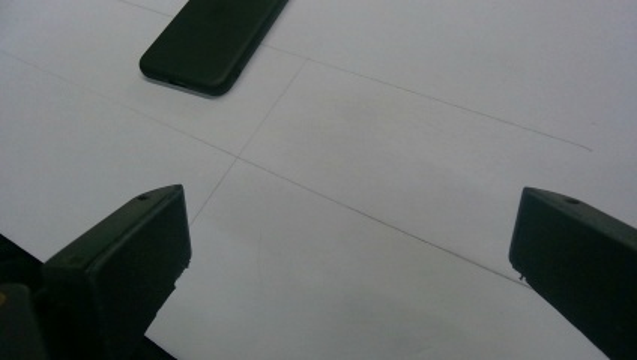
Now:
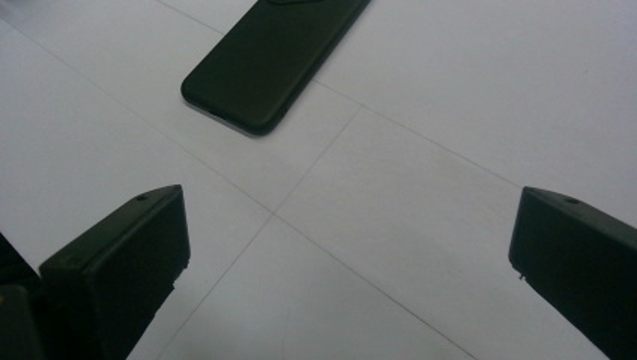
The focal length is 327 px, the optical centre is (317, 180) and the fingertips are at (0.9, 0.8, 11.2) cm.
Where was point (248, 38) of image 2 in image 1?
[197, 16]
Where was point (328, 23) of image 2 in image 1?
out of view
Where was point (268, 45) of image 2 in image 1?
[216, 19]
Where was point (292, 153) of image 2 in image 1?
[248, 106]
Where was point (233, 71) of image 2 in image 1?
[186, 44]
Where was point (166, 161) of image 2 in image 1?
[132, 129]
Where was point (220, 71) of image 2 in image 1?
[174, 45]
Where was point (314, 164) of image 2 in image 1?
[270, 111]
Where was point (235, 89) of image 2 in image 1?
[190, 58]
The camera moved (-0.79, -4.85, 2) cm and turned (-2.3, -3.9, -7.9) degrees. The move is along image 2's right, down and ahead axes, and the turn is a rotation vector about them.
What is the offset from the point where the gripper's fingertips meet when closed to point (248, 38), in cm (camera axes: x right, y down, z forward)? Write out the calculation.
Match in image 1: (197, 16)
Lens distortion: small
With the camera's turn undone = (197, 16) rotated by (2.3, 3.9, 7.9) degrees = (244, -11)
Parallax in y = -11 − 38 = -49 px
Pixels from centre = -11 − 180 = -191 px
Depth = (focal length × move down − pixels from centre × move ahead) ÷ parallax = (327 × (-4.85) − (-191) × 2) ÷ (-49) = (-1585.95 − (-382)) ÷ (-49) = -1203.95 ÷ (-49) = 24.6 cm
Right of the camera = (x − centre x) × depth ÷ focal length = (248 − 317) × 24.6 ÷ 327 = -5.2 cm
Down from the camera = (y − centre y) × depth ÷ focal length = (38 − 180) × 24.6 ÷ 327 = -10.7 cm
Offset = (right, down, depth) − fingertips = (-5.2, -10.7, 24.6) − (0.9, 0.8, 11.2) = (-6.1, -11.5, 13.4) cm
Would closing now pinch that exact spot? no
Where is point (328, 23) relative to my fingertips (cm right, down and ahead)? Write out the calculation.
Match in image 1: out of view, so can't triangulate
Estimated depth ≈ 23.8 cm
Right of the camera ≈ 0.8 cm
Down from the camera ≈ -11.6 cm
Offset = (right, down, depth) − fingertips = (0.8, -11.6, 23.8) − (0.9, 0.8, 11.2) = (-0.1, -12.4, 12.6) cm
Would closing now pinch that exact spot? no
